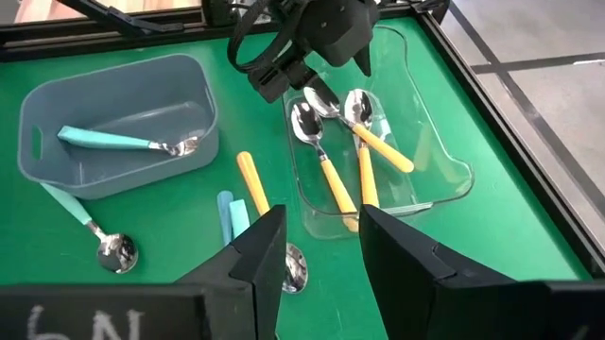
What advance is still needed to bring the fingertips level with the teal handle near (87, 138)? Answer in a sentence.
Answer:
Ignoring sideways offset, the teal handle near (87, 138) is ahead of the fingertips along the gripper's axis by 28 centimeters.
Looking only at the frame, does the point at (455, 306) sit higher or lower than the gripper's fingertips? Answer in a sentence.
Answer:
The point at (455, 306) is lower in the frame.
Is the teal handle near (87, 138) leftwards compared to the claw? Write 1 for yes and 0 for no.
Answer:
1
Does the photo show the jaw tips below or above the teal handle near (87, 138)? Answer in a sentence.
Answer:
The jaw tips appear below the teal handle near (87, 138) in the photo.
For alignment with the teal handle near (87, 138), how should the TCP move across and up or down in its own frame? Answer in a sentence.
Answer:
The alignment correction needed for the teal handle near (87, 138) in the gripper's own frame is 28 centimeters left and 5 centimeters down.
